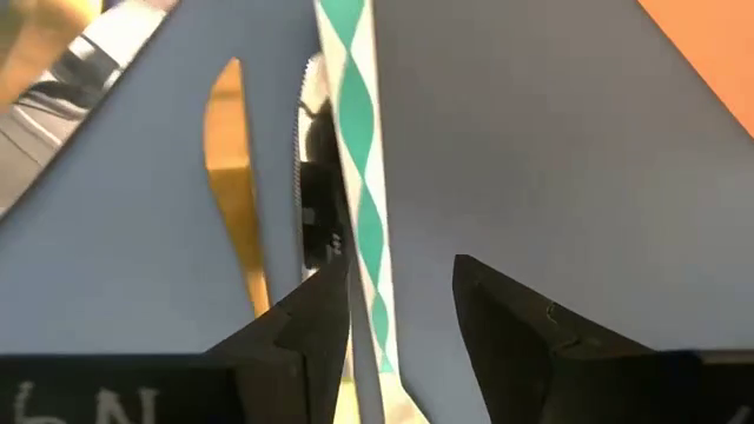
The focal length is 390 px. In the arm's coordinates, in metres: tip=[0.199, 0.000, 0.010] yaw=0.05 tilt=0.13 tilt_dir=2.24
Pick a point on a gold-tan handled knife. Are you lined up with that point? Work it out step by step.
Gold-tan handled knife: pixel (236, 187)
Going straight down, the gripper lands at: (410, 241)
Error right in the picture ≈ -0.057 m
Error up in the picture ≈ 0.020 m
Picture right, in the arm's axes = (cos(yaw), sin(yaw)) = (cos(0.05), sin(0.05)) = (0.999, 0.050)
Picture up, in the arm's axes = (-sin(yaw), cos(yaw)) = (-0.050, 0.999)
Move = error right × picture right + error up × picture up = -0.057 × (0.999, 0.050) + 0.020 × (-0.050, 0.999) = (-0.058, 0.017) m
Goal = tip + move = (0.199, 0.000) + (-0.058, 0.017) = (0.141, 0.017) m
Length of the move = √((-0.058)² + 0.017²) = 0.060 m
Lined up (within 0.02 m)? 0.060 ≥ 0.02, so no
